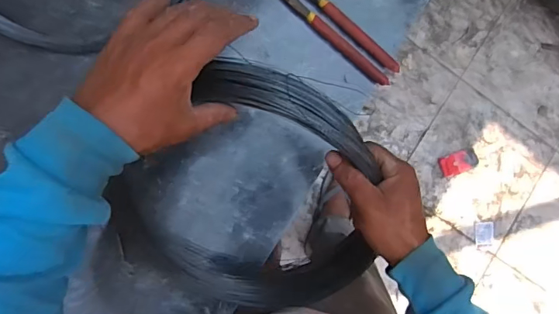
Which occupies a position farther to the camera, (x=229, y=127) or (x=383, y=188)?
(x=229, y=127)

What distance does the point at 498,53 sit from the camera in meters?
1.378

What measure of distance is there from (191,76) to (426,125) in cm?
115.2

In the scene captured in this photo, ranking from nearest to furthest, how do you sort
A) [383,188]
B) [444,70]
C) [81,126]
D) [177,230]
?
[81,126] < [383,188] < [177,230] < [444,70]

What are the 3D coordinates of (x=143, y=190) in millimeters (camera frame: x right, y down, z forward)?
(-157, 38, 579)

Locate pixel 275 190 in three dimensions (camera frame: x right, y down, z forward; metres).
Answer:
(-0.003, 0.040, 0.588)

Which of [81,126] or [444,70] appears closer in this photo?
[81,126]

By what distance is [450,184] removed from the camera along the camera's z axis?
1380 millimetres

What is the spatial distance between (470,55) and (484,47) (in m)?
0.051

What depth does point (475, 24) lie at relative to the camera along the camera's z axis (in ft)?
4.521

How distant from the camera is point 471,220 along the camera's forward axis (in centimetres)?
139.5

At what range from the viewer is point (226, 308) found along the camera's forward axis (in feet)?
1.924

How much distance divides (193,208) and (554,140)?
1282mm

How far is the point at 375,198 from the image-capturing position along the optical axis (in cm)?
41.0

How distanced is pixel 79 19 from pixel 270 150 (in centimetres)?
26.8

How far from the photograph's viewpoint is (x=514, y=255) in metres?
1.418

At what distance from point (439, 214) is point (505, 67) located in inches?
19.66

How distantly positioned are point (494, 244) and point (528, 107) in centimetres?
44.0

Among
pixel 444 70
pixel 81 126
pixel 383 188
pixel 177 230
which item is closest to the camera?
pixel 81 126

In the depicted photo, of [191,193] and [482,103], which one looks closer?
[191,193]

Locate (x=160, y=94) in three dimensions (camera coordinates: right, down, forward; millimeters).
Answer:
(-83, -44, 347)

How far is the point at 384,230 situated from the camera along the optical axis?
410 mm

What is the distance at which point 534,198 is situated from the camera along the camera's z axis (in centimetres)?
141.0
